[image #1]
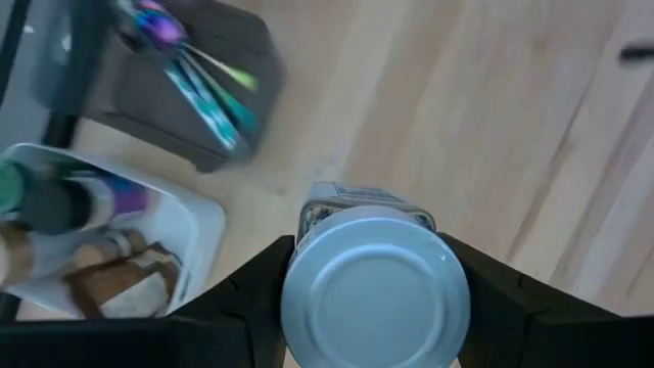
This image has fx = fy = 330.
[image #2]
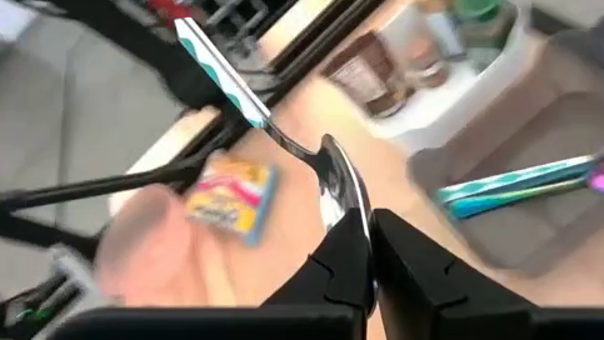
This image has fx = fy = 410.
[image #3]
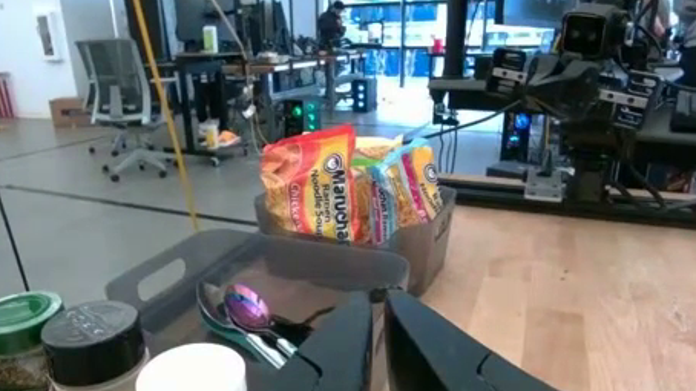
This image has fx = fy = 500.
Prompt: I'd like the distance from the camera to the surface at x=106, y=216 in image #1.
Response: 12.5 inches from the camera.

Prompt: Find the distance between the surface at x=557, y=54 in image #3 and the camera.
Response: That's 21.9 inches.

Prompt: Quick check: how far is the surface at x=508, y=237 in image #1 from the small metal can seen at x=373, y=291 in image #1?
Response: I get 12.1 inches.

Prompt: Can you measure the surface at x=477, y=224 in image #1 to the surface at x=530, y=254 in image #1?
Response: approx 2.4 inches

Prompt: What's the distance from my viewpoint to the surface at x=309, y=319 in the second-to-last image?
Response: 1.4 inches.

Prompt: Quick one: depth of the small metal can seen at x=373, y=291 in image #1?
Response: I'd estimate 2.9 inches.

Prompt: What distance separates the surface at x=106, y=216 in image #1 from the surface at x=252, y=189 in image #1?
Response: Roughly 5.6 inches.

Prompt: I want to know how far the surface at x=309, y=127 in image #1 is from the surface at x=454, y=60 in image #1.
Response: That's roughly 6.1 inches.

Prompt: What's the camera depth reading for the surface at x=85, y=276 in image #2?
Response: 27.4 inches or so.

